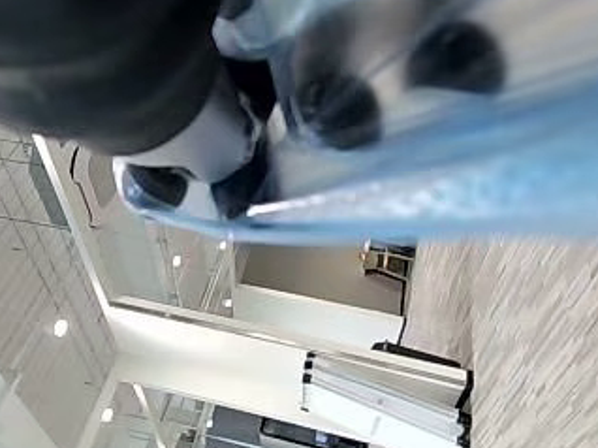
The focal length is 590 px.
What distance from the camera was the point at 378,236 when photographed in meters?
0.105

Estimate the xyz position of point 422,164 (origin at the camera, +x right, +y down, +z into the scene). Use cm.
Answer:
(1.9, -1.0, 9.7)

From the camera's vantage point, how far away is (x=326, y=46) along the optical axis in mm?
100

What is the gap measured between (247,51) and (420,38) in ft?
0.100

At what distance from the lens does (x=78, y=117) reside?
7.3 cm

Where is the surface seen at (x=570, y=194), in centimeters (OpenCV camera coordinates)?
(4.1, -0.5, 9.9)

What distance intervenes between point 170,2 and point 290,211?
0.054 m

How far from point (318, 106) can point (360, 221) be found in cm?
2.1

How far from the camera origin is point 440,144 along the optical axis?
94mm

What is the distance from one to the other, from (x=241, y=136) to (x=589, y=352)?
2.131 meters

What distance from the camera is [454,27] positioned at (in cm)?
8.7

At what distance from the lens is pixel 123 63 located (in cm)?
6.4

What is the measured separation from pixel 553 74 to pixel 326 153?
0.121 feet

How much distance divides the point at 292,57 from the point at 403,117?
0.023 m

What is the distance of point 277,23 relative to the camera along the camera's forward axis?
104 millimetres

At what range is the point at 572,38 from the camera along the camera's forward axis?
0.264ft

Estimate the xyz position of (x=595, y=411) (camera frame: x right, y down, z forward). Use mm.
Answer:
(835, 527, 1910)

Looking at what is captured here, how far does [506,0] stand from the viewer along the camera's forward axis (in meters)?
0.083
